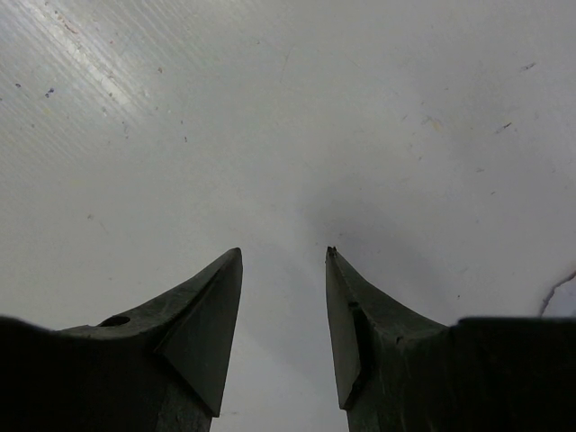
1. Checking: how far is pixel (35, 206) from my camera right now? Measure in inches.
8.6
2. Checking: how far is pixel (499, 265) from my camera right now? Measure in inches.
10.1
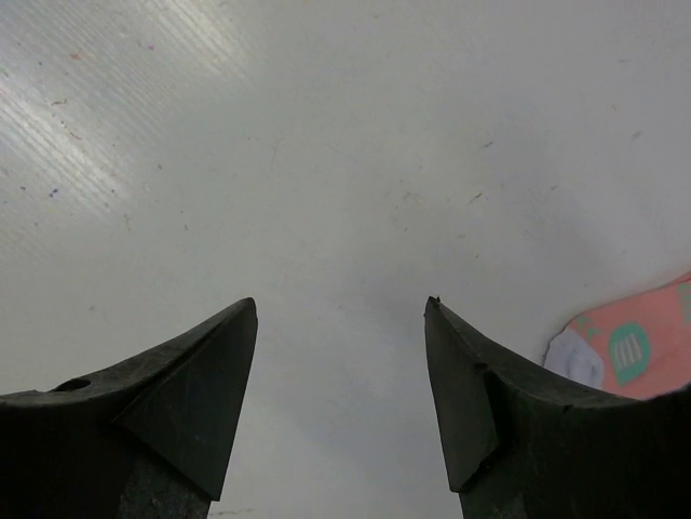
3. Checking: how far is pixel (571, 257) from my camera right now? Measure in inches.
12.8
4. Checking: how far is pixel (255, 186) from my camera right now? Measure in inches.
10.7
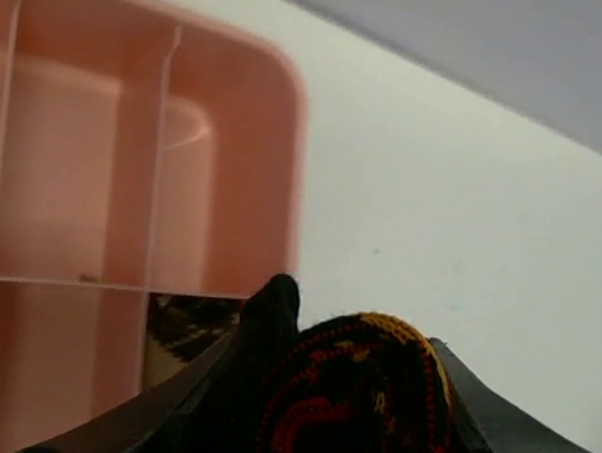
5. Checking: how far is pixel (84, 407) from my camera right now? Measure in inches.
12.0
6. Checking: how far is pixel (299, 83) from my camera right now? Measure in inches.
11.7
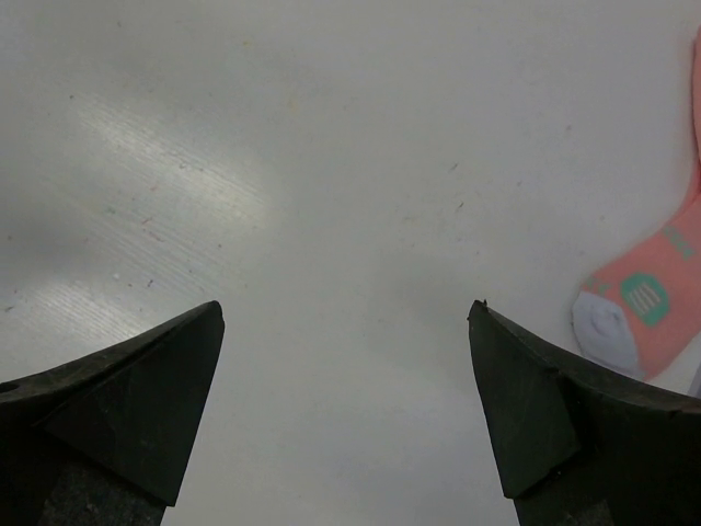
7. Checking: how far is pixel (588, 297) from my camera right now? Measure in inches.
14.8
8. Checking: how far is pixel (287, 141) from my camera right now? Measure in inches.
14.7
